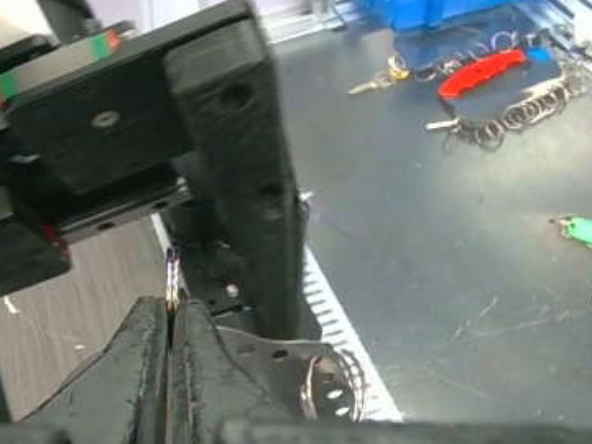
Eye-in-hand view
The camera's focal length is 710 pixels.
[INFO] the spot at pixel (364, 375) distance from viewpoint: 585 mm.
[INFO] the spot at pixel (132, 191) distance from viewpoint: 226 mm.
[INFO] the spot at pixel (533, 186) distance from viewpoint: 718 mm.
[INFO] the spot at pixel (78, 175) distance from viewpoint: 179 mm.
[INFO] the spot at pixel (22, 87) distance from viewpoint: 149 mm.
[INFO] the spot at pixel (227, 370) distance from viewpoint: 102 mm.
